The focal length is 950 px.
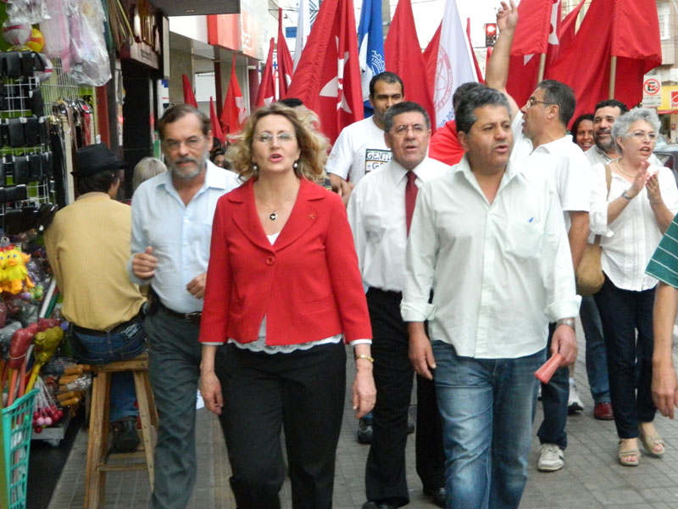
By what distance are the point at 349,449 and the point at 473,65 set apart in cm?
365

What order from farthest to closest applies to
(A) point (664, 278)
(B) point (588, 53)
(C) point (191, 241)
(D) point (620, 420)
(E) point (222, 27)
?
(E) point (222, 27) → (B) point (588, 53) → (D) point (620, 420) → (C) point (191, 241) → (A) point (664, 278)

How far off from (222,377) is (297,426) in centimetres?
36

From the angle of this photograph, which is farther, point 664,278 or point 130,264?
point 130,264

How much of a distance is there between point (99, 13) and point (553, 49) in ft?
13.7

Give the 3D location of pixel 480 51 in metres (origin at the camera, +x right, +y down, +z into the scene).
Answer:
(8.96, -12.81, 60.16)

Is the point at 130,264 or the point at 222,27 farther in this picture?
the point at 222,27

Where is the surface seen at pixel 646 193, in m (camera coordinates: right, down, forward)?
(1.87, -0.37, 5.80)

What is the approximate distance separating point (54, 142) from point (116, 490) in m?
2.47

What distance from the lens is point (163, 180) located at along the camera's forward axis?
4438mm

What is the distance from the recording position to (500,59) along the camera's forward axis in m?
5.38

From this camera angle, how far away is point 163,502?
4332 mm

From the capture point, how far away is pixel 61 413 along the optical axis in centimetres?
630

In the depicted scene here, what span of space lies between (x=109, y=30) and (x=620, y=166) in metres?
5.57

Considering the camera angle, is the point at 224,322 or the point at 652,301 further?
the point at 652,301

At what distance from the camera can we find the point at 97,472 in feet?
16.5

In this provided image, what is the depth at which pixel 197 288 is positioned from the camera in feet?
13.8

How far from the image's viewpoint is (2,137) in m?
4.50

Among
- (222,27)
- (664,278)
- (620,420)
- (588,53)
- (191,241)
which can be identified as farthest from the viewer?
(222,27)

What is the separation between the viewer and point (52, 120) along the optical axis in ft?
22.0

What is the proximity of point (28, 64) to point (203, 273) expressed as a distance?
1363 millimetres

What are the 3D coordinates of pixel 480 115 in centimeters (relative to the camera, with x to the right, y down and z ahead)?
(59, -58, 396)

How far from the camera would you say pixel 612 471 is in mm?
5645
